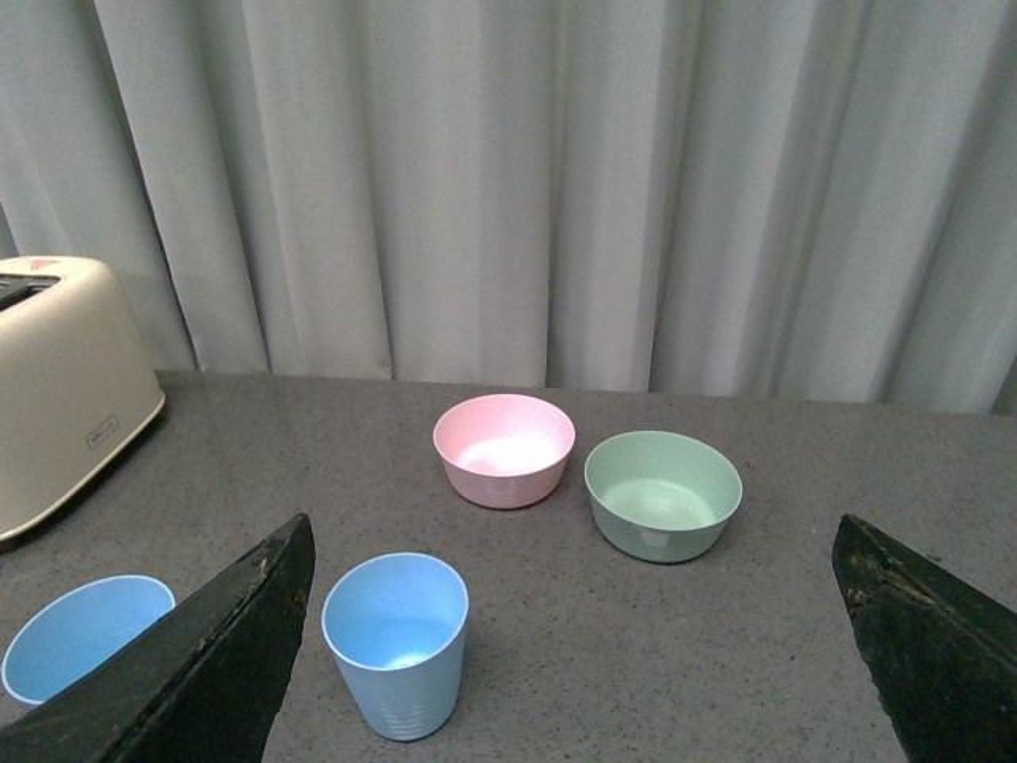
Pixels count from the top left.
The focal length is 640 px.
Query: Does the pink bowl @ (502, 445) measure more than 84 mm in width?
Result: Yes.
Query: To get to the pink bowl @ (502, 445) in this view, which way must the toaster slide, left or right?
Result: right
